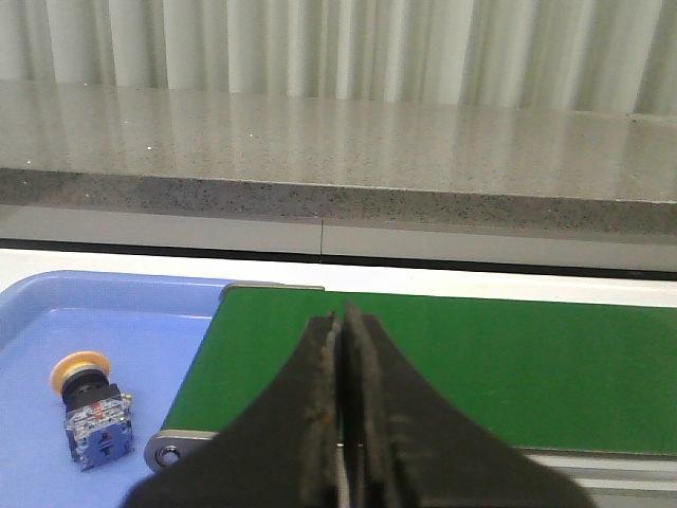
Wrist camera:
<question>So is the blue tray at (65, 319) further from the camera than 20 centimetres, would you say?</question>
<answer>yes</answer>
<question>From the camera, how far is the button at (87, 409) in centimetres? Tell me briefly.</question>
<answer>Roughly 32.3 centimetres from the viewpoint.</answer>
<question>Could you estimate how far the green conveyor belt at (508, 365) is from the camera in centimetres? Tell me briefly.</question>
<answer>I'd say 32.5 centimetres.</answer>
